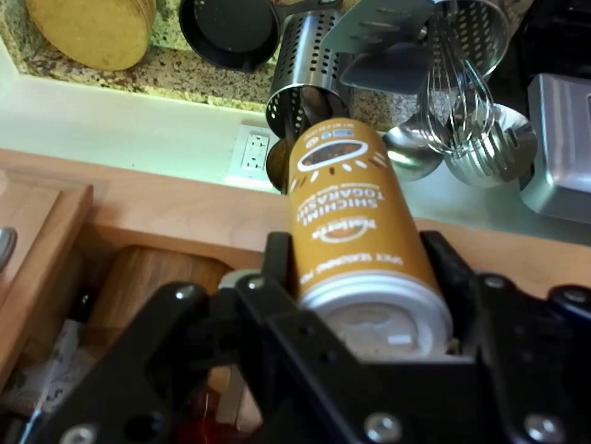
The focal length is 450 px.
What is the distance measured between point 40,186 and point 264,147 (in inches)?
18.53

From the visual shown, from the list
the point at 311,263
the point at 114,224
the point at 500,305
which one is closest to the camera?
the point at 500,305

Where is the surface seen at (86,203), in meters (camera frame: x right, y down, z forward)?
(-0.114, -0.010, 0.240)

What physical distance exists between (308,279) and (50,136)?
0.668 m

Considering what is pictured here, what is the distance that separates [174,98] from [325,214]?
0.644 metres

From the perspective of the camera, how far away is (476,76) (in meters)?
0.518

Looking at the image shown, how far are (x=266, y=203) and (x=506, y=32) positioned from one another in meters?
0.371

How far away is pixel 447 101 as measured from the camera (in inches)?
21.67

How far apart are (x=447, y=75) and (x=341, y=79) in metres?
0.173

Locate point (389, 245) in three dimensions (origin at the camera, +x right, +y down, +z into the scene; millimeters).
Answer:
(28, 7, 138)

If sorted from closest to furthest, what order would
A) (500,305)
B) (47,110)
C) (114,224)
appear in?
(500,305) < (114,224) < (47,110)

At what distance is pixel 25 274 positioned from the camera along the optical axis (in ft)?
0.676

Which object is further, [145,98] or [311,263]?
[145,98]

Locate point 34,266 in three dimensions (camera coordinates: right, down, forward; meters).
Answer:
(-0.125, 0.021, 0.209)

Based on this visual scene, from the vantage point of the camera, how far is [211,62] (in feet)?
2.429

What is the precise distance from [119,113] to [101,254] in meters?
0.484

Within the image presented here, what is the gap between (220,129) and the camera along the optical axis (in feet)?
2.312

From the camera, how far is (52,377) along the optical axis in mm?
307

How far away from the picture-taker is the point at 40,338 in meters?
0.264

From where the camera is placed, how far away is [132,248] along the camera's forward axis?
27.1 centimetres

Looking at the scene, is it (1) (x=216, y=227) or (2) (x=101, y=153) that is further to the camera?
(2) (x=101, y=153)

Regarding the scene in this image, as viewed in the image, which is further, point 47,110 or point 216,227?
point 47,110

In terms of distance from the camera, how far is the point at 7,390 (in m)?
0.297
